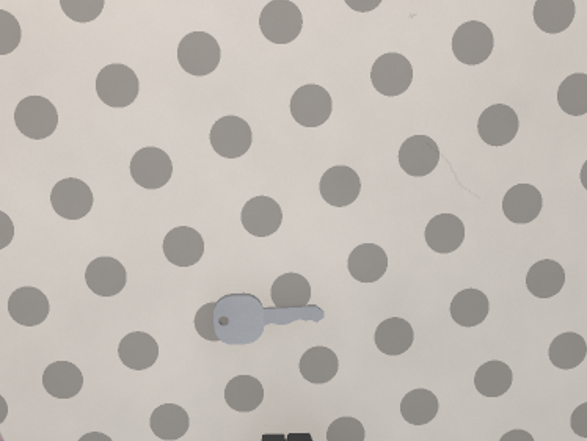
Looking at the surface at 0,105 and the surface at 463,286, the one further back is the surface at 463,286.
Relative to the camera, the key @ 255,317 sits at a depth of 20.0 centimetres.
The surface at 327,198 appears at a camera distance of 20.1 centimetres.
The surface at 454,239 is at a depth of 20.9 centimetres.
A string stretched from the surface at 393,207 to the key @ 255,317 would measure 7.1 centimetres.
In camera coordinates, the surface at 393,207 has a depth of 20.5 centimetres.
